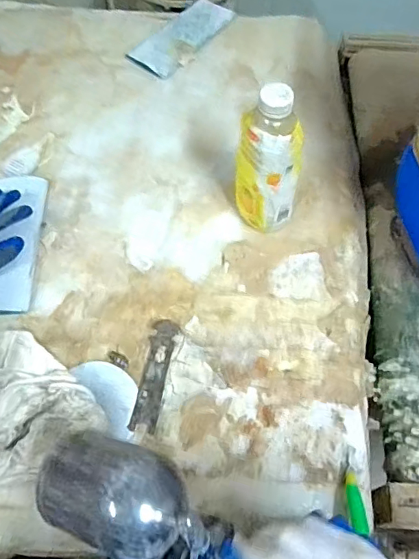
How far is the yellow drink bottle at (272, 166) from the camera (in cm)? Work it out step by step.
Endpoints: (274, 82), (263, 232)
Physical span ≈ 19.6 cm
Apparent span = √((274 - 263)² + (232 - 82)²) = 150 px
Focal length ≈ 490 px
Depth = focal length · physical span / apparent span = 490 · 19.6 / 150 = 64.0 cm
